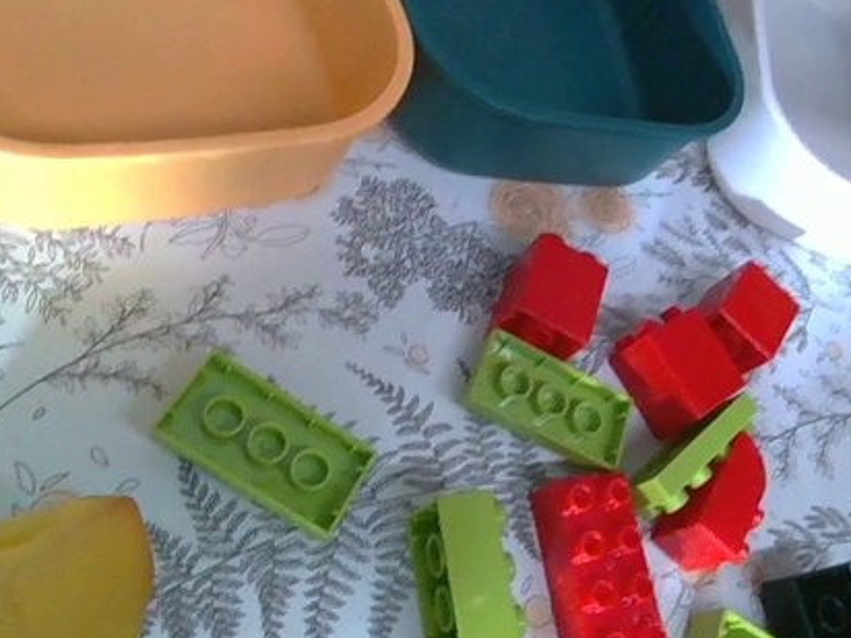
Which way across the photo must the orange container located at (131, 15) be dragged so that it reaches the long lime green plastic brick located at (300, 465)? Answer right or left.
right

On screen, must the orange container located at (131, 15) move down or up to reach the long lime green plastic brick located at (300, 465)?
down

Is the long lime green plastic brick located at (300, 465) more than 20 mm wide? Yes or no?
Yes

